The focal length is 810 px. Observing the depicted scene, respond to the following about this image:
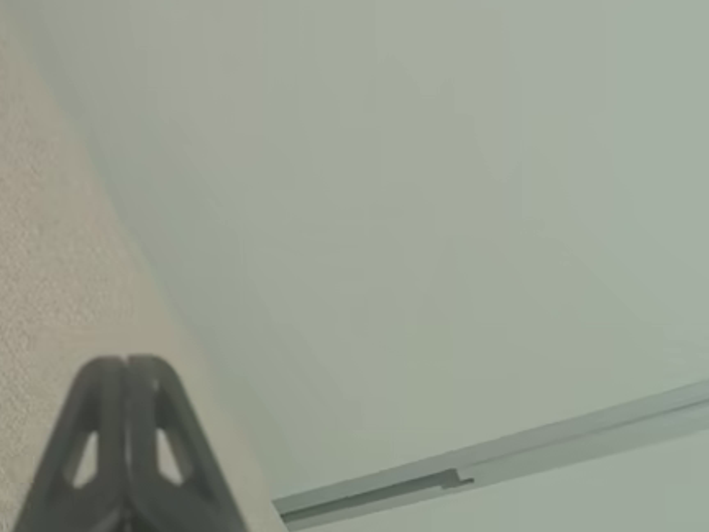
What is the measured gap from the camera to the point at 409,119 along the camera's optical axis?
75.1 cm

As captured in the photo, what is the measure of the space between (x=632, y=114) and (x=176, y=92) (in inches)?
15.16

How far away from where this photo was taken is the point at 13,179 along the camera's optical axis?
32.5 cm

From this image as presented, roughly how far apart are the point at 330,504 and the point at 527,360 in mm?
284

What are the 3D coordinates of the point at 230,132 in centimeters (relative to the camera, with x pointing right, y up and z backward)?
(-11.2, 12.2, -74.1)

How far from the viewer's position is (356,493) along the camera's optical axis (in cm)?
98.2

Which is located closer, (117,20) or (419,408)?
(117,20)

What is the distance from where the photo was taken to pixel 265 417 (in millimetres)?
918

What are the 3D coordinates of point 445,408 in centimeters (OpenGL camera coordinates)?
(9.2, -15.4, -92.8)

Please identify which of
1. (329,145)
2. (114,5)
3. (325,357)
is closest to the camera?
(114,5)

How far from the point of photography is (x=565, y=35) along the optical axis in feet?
2.37

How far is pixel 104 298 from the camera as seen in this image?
14.92 inches

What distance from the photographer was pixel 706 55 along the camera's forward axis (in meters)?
0.73

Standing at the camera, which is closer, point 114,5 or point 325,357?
point 114,5

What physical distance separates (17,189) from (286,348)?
56.6 centimetres

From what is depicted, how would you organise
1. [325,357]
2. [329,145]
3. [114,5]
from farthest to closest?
[325,357], [329,145], [114,5]

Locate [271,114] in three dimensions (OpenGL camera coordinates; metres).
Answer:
(-0.074, 0.135, -0.735)

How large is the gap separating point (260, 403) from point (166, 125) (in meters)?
0.34

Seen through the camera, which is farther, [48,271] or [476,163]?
[476,163]

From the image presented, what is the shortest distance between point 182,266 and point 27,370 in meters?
0.53

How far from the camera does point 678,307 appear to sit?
853 mm

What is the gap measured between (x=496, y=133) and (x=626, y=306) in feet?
0.74

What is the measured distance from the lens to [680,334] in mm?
867
